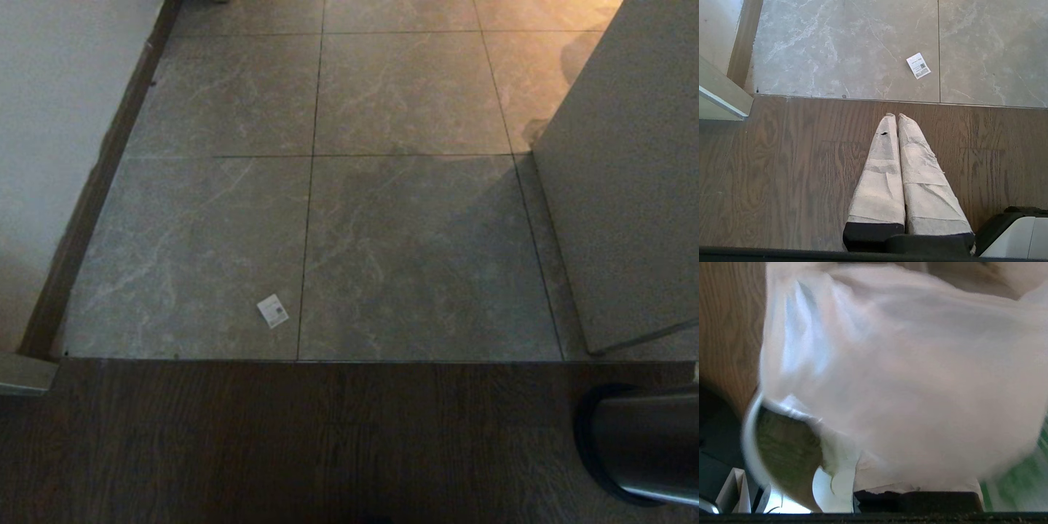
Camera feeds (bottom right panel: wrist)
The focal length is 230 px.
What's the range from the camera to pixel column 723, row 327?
From the look of it, pixel column 723, row 327 is 16.1 inches from the camera.

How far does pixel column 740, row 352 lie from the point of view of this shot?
The range from the camera to pixel column 740, row 352 is 17.3 inches.

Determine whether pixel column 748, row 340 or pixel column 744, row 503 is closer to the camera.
Out of pixel column 748, row 340 and pixel column 744, row 503, closest to the camera is pixel column 748, row 340.

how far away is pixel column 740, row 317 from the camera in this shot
The depth at pixel column 740, row 317 is 15.5 inches.

